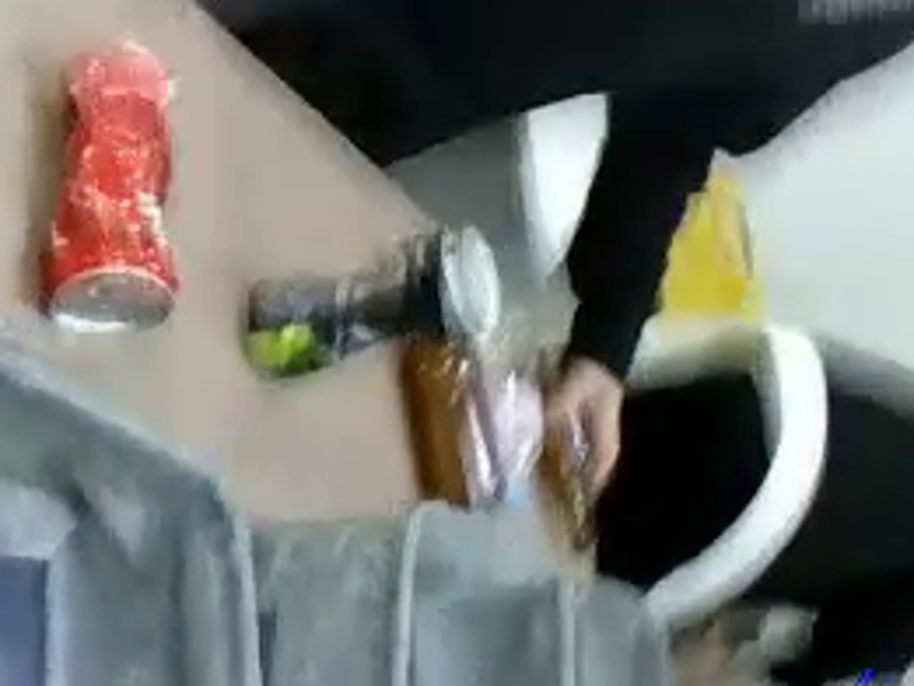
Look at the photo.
Along the viewing direction, how far away is the Pepsi can at (x=372, y=306) in cm?
Answer: 63.4 cm
Checking: how far is the red can at (x=110, y=187) from my camera right now in cm?
Answer: 50.5 cm
The red can at (x=110, y=187) less wide than 2 cm? True or false?
Answer: False
